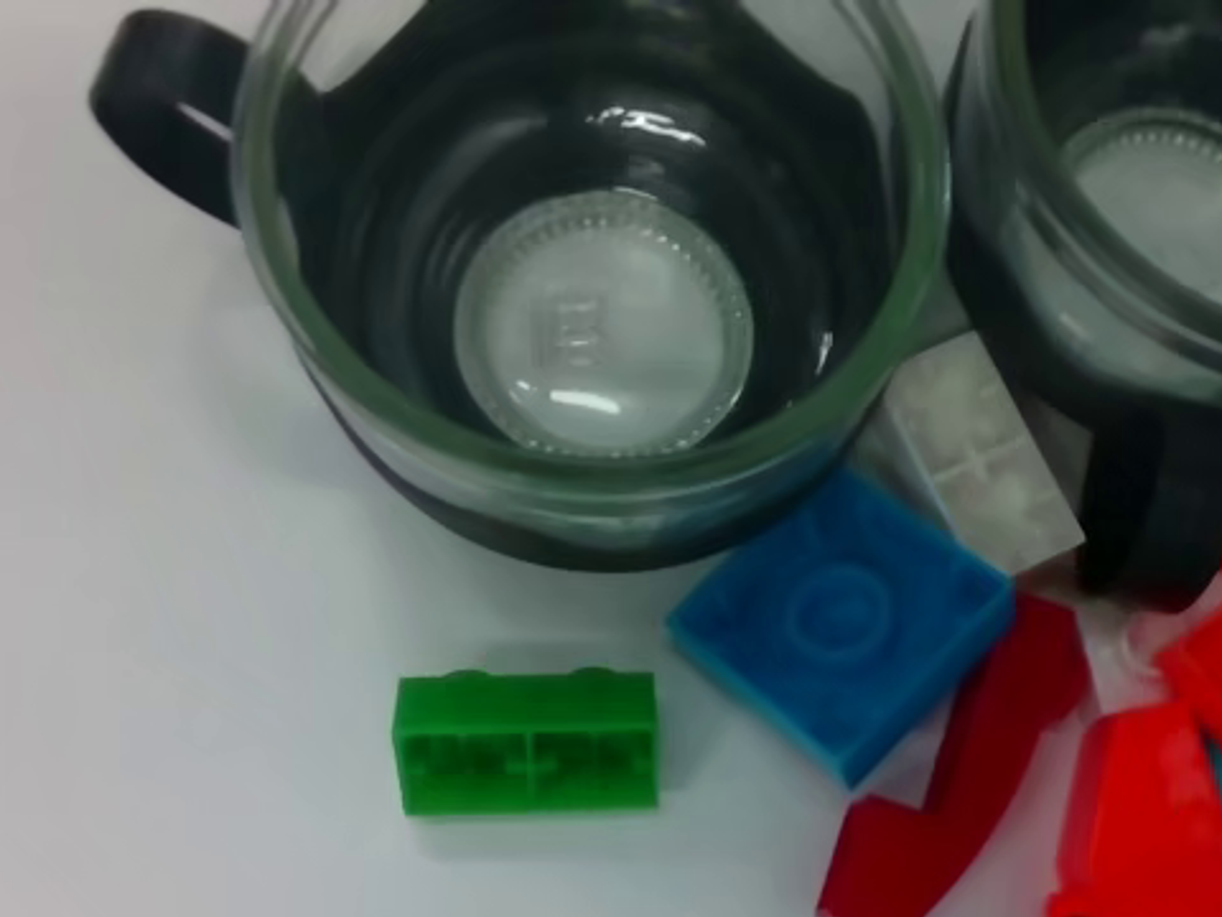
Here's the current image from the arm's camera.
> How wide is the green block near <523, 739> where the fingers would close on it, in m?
0.017
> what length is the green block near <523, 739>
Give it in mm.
31
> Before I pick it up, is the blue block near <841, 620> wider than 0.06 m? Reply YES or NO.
NO
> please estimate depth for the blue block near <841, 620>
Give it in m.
0.197
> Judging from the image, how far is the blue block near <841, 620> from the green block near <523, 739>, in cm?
4.3
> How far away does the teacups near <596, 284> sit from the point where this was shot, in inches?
8.4
